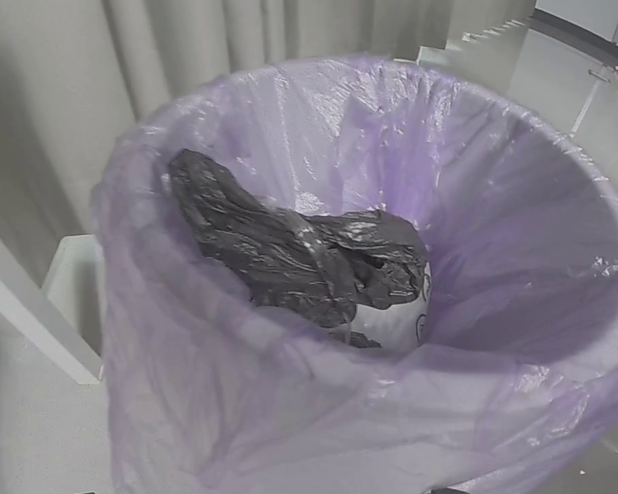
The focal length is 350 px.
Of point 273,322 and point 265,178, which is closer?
point 273,322

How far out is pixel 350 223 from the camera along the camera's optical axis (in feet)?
0.537

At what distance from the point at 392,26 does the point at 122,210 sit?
82.8 centimetres

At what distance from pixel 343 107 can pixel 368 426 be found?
21.4cm

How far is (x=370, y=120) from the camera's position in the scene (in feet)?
0.825

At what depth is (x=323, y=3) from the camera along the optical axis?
0.561 meters

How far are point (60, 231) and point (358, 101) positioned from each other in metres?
0.386

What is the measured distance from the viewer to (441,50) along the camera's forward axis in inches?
41.87

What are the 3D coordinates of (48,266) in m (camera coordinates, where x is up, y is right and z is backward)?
(-0.011, -0.317, -0.366)

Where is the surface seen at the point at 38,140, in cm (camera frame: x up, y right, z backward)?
(12.7, -27.8, -31.1)

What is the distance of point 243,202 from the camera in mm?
161

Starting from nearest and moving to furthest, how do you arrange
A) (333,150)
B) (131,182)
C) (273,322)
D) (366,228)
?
(273,322) < (131,182) < (366,228) < (333,150)

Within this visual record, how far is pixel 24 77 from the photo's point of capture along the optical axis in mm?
267

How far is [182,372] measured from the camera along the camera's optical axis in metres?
0.097

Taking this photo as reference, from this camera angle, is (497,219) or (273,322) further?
(497,219)

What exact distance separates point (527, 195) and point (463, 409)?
178 mm

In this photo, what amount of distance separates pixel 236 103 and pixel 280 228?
0.093 meters

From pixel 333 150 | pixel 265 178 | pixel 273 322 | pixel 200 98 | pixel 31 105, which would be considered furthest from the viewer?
pixel 31 105

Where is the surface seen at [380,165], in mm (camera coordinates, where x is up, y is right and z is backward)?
(61, 54, -271)

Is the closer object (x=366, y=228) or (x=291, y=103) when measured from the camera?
(x=366, y=228)

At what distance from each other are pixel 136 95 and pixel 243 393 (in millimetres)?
446

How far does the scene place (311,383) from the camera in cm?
8.3

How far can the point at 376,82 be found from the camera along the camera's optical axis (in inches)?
9.51
